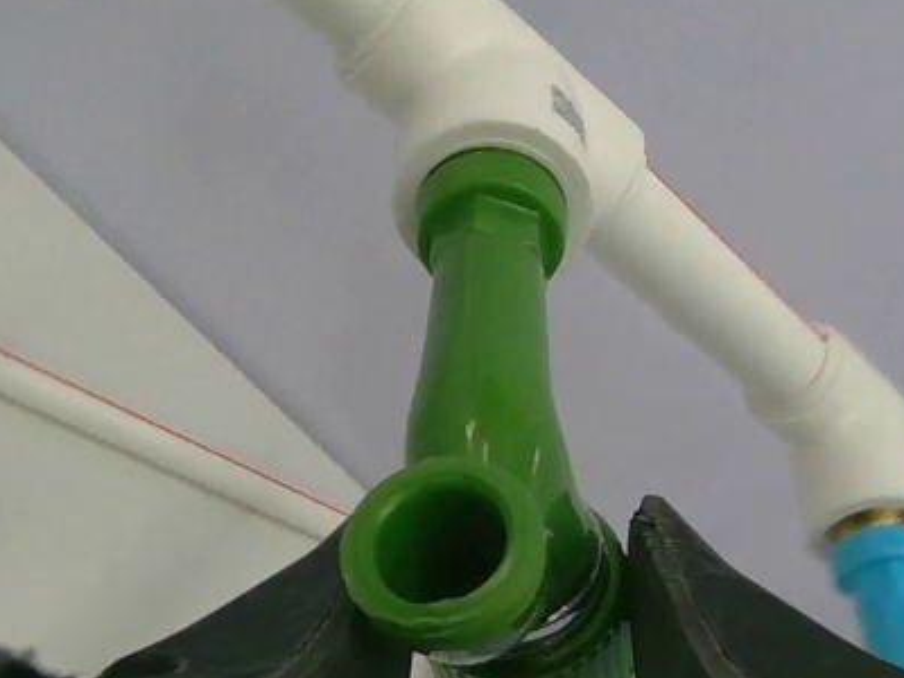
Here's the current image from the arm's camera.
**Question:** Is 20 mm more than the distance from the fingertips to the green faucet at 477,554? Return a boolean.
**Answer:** False

